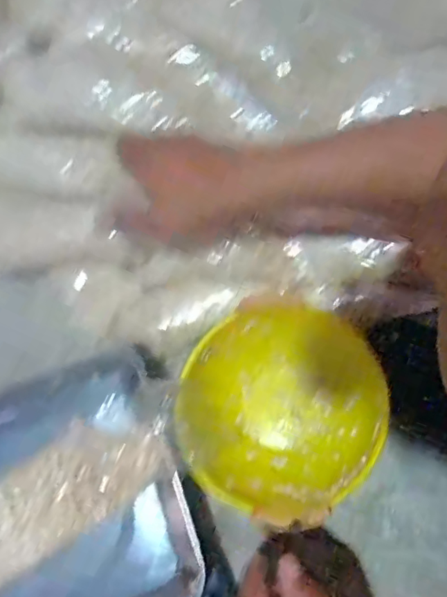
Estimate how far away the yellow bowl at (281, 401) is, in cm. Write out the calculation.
Edge pixels: (283, 302), (283, 529)
Real size ≈ 24.3 cm
Size in the image = 529 - 302 = 227 px
Focal length ≈ 530 px
Depth = focal length × real size / size in the image = 530 × 24.3 / 227 = 56.7 cm
